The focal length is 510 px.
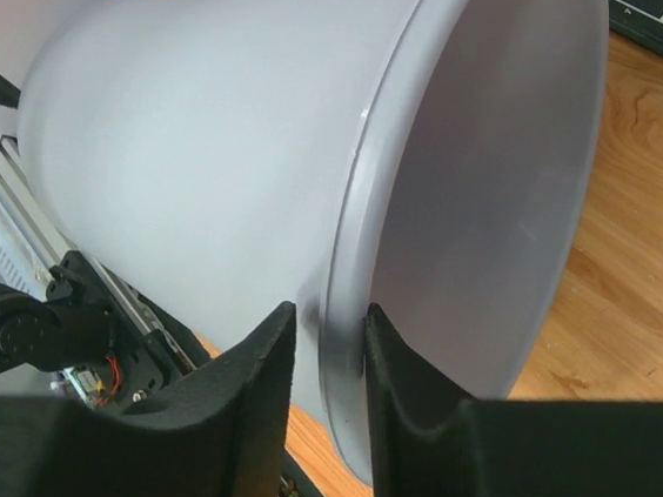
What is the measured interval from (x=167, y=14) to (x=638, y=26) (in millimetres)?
264

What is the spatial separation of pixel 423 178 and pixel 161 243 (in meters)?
0.133

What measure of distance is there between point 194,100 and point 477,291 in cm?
16.4

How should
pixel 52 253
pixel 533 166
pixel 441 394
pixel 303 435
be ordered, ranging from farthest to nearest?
pixel 52 253, pixel 303 435, pixel 533 166, pixel 441 394

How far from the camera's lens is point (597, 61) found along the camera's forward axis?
0.216m

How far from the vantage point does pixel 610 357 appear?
12.17 inches

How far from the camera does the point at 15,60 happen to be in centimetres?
60.7

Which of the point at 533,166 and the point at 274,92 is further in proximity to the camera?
the point at 533,166

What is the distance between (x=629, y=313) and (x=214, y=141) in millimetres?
274

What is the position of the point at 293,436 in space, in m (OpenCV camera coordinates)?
(-0.031, 0.157, 0.425)

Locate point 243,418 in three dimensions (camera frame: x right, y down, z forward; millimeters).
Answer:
(-14, 27, 80)

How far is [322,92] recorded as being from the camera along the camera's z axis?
136 millimetres

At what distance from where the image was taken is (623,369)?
0.306 meters

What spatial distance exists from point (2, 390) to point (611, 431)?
0.694 meters

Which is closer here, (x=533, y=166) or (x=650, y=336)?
(x=533, y=166)

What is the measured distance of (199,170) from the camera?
6.52 inches

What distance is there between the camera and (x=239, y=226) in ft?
0.513

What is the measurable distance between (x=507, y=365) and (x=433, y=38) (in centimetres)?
18.0

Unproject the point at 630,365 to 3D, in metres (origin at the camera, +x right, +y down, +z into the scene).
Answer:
(0.185, 0.073, 0.304)

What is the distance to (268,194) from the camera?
0.482 feet

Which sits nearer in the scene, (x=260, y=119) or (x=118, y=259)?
(x=260, y=119)

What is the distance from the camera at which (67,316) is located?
47.7cm

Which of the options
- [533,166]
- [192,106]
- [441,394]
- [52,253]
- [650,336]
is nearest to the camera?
[441,394]
